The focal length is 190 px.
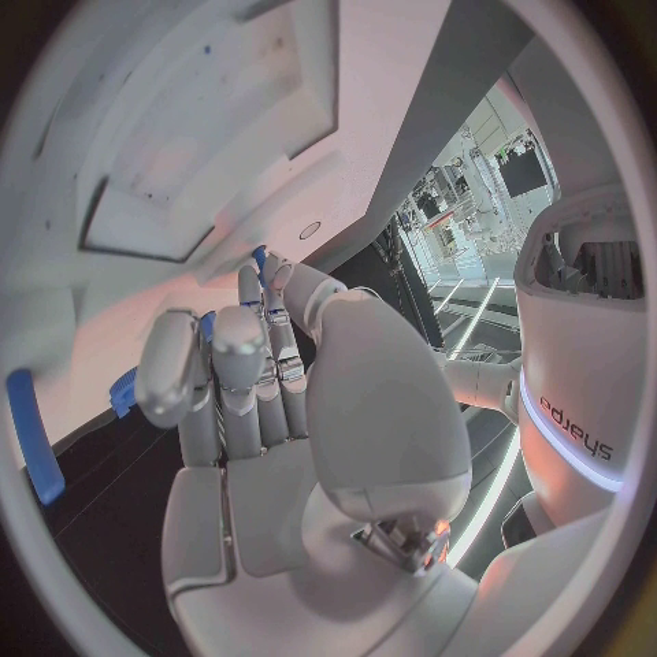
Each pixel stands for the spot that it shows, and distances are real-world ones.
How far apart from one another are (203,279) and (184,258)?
0.205 feet

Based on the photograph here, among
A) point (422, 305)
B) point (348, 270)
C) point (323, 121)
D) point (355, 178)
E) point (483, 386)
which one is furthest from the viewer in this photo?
point (422, 305)

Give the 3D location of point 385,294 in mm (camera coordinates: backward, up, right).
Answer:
(-662, 96, 240)

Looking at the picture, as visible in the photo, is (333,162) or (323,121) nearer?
(323,121)

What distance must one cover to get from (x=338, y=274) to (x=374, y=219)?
0.342 meters

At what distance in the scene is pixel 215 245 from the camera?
8.7 cm

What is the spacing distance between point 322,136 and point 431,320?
65.63 inches

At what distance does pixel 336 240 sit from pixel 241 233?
0.199m

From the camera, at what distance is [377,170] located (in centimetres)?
13.3

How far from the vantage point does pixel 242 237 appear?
98 mm

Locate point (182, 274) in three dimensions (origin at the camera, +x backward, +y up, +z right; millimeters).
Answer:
(-86, 24, -79)

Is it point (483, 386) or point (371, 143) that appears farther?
point (483, 386)

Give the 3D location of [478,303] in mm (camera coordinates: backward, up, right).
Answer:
(-3452, 457, 3760)

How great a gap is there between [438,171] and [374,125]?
10.977 ft

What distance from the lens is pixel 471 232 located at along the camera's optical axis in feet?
7.186

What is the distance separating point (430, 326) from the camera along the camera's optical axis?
4.612 feet

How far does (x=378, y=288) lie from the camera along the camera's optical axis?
0.662m

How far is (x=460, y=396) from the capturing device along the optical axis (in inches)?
14.63

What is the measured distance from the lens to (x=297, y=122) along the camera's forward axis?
0.038 metres

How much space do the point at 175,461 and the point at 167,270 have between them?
809mm

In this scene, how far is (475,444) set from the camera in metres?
2.216

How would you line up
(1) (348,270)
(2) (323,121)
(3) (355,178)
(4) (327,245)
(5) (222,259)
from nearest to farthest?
(2) (323,121)
(5) (222,259)
(3) (355,178)
(4) (327,245)
(1) (348,270)

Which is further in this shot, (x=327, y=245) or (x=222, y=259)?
(x=327, y=245)
